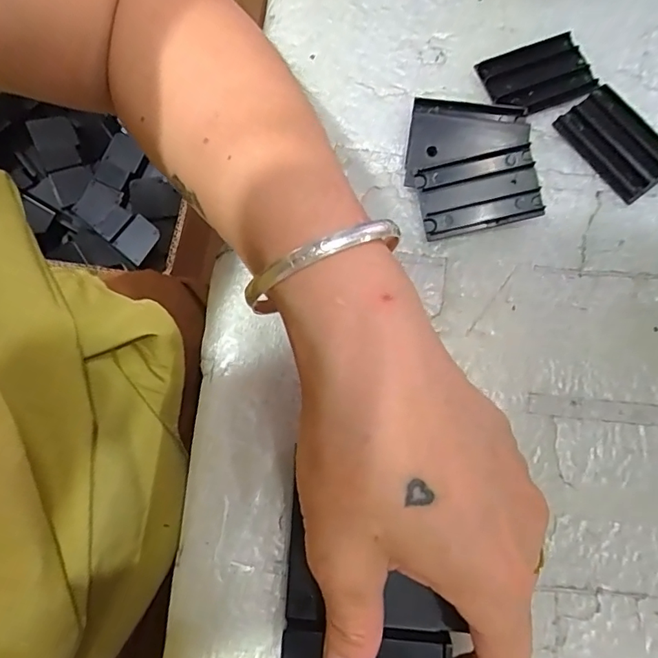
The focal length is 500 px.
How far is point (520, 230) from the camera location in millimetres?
241

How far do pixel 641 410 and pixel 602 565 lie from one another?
0.224 ft

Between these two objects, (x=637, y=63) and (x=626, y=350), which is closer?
(x=626, y=350)

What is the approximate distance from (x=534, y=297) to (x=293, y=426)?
0.13m

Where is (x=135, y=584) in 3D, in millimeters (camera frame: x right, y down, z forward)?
(-112, 147, 291)

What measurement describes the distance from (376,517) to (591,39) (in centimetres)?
27.2

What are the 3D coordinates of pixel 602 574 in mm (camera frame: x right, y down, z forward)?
(113, 102, 209)

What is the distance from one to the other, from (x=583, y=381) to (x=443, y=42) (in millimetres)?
186

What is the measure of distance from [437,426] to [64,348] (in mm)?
200

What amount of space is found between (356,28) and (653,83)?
15.5cm

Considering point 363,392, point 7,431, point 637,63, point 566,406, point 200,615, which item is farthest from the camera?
point 637,63

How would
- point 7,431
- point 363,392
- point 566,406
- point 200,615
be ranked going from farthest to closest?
1. point 566,406
2. point 200,615
3. point 7,431
4. point 363,392

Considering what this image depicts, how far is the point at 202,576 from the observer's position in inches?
8.16

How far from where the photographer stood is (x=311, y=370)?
0.14 m

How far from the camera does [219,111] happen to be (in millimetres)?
174

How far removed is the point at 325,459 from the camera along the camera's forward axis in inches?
5.62

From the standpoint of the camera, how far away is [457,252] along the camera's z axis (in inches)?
9.43

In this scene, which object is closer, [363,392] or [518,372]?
[363,392]

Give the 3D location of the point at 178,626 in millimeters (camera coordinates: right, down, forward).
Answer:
(-61, 120, 204)

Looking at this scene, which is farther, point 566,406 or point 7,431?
point 566,406

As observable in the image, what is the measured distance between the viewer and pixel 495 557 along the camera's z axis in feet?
0.47

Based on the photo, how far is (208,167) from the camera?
6.97 inches

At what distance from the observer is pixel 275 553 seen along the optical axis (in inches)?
8.31
